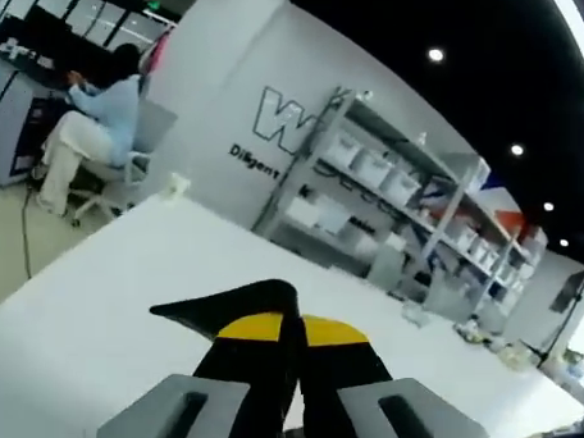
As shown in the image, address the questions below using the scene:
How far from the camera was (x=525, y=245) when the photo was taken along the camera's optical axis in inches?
139.96

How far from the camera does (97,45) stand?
194.0 cm

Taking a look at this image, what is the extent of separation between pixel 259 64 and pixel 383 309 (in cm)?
231.6

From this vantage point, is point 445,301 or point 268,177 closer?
point 445,301

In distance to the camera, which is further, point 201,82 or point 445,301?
point 201,82

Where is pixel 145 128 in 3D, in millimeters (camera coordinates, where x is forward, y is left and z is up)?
(1733, 1098, 646)

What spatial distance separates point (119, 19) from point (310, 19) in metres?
2.34

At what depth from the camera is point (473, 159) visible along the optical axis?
8.343ft

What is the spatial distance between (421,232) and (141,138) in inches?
123.30

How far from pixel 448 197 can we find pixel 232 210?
246.2 cm

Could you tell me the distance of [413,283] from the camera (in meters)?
2.47

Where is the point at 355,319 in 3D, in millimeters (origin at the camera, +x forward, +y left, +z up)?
(731, -179, -291)

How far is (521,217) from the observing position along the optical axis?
3.72 metres

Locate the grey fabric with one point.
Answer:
(220, 306)

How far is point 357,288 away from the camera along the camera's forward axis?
1.06m

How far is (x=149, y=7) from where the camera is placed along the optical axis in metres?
2.19

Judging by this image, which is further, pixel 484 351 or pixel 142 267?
pixel 484 351

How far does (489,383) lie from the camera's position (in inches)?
25.02
